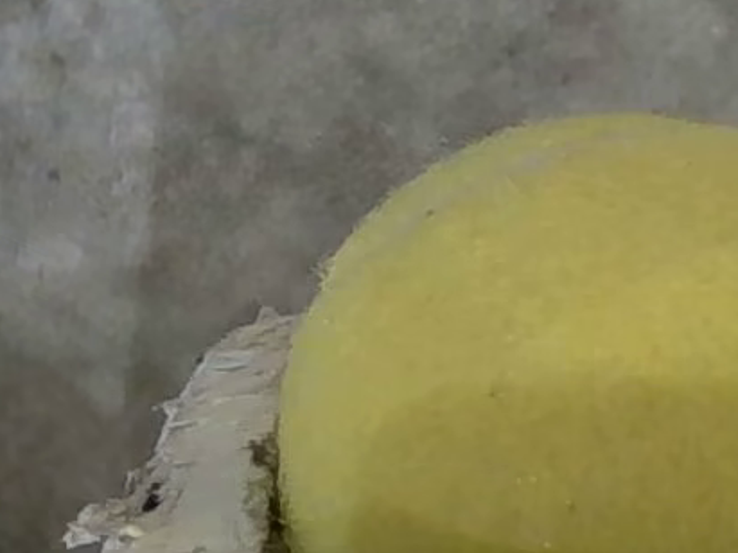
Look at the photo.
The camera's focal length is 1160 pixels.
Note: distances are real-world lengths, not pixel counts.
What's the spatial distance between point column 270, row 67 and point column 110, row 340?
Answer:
Approx. 131 millimeters.
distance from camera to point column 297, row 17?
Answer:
Approx. 457 millimeters.
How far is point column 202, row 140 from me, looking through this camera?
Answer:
Approx. 472 millimeters.
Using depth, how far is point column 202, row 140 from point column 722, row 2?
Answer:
Approx. 205 millimeters.
